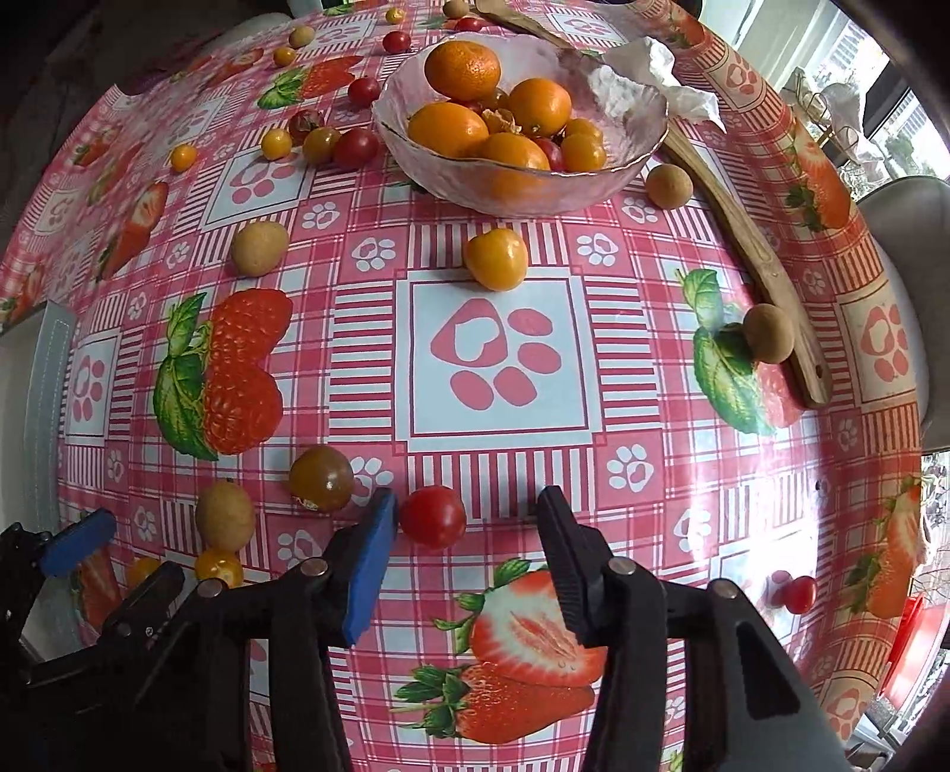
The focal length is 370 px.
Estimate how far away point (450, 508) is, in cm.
11.2
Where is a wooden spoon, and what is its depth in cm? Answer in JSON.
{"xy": [766, 279], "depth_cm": 13.3}
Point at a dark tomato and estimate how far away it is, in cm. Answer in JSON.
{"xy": [322, 478], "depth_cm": 11.0}
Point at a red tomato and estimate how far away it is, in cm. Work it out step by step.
Position in the image: (432, 515)
Edges: (399, 521), (466, 514)
Size in pixels = √((466 - 399)² + (521 - 514)²) = 67 px
True size ≈ 2.2 cm
Distance from the camera = focal length · true size / size in pixels = 370 · 2.2 / 67 = 12.1 cm
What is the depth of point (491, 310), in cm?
13.9
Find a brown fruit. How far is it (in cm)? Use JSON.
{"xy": [226, 515], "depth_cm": 10.6}
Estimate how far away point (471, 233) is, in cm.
14.6
